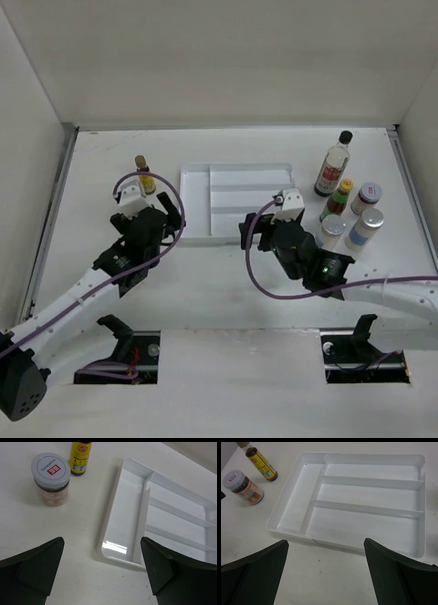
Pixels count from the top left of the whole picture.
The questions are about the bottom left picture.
(1) Distance of pixel <138, 470> from the lens?
Solution: 380 millimeters
(2) How far off is the worktop located at <81, 544> from whoever took this picture?
Solution: 298 millimeters
(3) Which of these two is further from the camera: the silver-lidded jar located at <50, 477>, the small yellow bottle located at <80, 457>?
Solution: the small yellow bottle
(4) Which of these is closer to the viewer: pixel <34, 465> or pixel <34, 594>?
Solution: pixel <34, 594>
